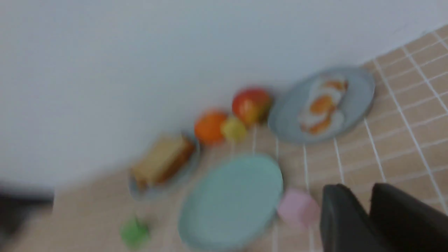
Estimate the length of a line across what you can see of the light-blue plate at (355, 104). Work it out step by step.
True span ≈ 18.2 cm
Opposite edges: (272, 131), (374, 81)
Span in the image = sqrt((374 - 272)^2 + (131 - 81)^2) = 114 px
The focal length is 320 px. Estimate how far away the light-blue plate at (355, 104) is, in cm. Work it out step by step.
Depth = focal length * true span / span in the image = 320 * 18.2 / 114 = 51.1 cm
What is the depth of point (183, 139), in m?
0.648
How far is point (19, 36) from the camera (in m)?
0.581
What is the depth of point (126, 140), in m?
0.785
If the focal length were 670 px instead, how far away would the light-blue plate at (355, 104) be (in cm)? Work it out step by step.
Depth = focal length * true span / span in the image = 670 * 18.2 / 114 = 107.0 cm
